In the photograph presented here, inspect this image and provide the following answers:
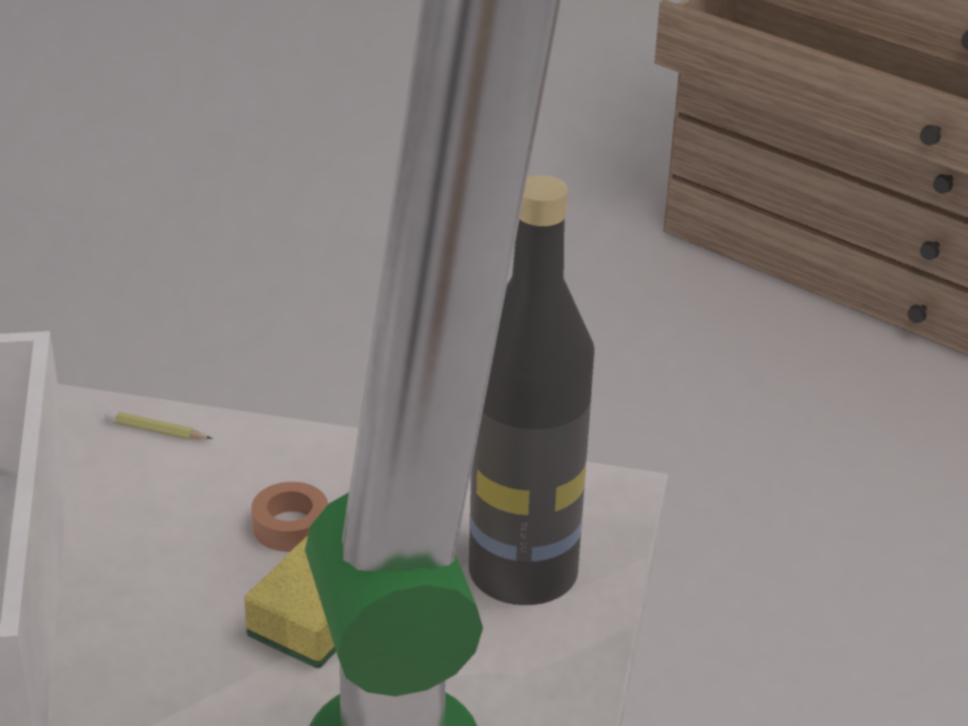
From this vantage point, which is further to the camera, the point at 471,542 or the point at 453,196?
the point at 471,542

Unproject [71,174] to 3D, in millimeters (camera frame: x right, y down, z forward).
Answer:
(-681, -311, 2960)

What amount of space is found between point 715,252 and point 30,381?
1755 mm

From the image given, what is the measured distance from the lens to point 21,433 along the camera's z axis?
1279mm

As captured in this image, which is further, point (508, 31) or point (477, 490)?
point (477, 490)

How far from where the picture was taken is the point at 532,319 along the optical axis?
1089mm

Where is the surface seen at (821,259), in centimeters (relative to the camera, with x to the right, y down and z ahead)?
(50.3, -15.4, 267.1)

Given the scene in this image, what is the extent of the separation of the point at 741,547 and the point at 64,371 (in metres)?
0.974

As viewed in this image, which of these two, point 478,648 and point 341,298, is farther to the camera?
point 341,298

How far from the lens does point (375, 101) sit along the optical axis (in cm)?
319.5

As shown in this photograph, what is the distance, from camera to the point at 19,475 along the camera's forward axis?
1.116 meters

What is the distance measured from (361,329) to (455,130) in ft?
5.976

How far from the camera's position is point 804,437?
2.434 meters

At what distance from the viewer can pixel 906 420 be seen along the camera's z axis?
2470 millimetres

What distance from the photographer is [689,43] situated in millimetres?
2545

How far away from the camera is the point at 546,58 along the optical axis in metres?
0.806

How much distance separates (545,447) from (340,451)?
254mm

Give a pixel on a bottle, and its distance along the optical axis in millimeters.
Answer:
[533,421], 1114 millimeters
